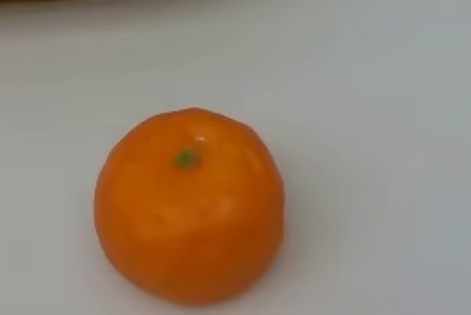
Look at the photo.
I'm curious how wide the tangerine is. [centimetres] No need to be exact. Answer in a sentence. The width of the tangerine is 7 cm.
